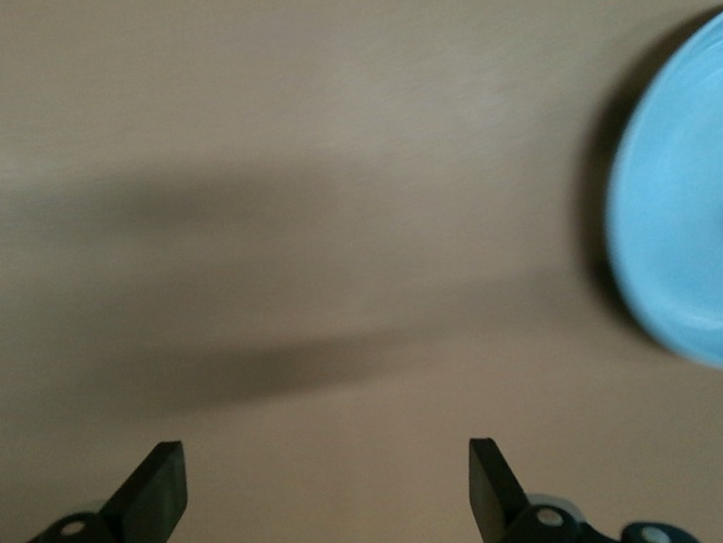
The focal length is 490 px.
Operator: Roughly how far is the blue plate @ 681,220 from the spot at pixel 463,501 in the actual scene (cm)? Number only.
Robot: 20.6
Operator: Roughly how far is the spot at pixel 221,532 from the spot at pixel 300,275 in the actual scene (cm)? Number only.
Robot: 16.6
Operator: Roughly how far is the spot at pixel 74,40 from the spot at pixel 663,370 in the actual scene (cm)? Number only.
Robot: 36.3
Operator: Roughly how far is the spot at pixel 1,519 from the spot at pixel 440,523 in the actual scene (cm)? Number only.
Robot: 25.6
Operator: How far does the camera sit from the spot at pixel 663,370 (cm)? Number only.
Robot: 28.9
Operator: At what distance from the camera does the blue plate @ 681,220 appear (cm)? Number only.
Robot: 26.2
